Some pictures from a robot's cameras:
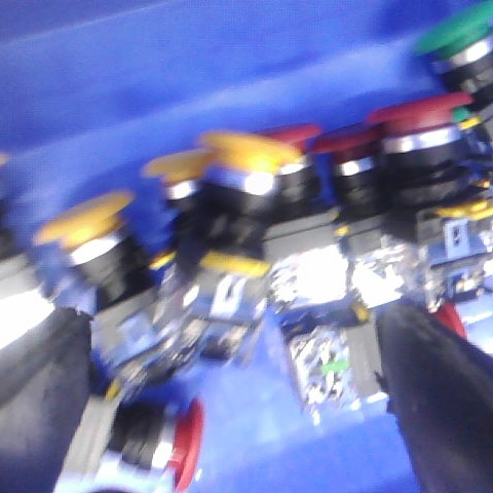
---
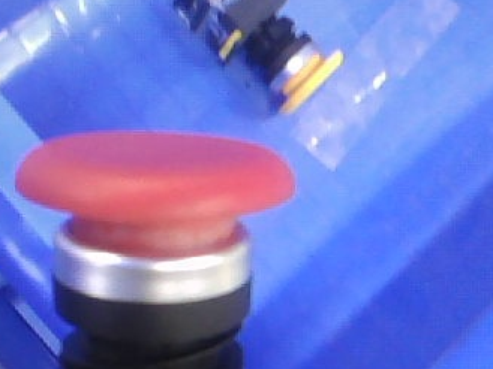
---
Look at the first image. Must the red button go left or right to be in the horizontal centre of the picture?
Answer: left
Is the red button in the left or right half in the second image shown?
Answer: left
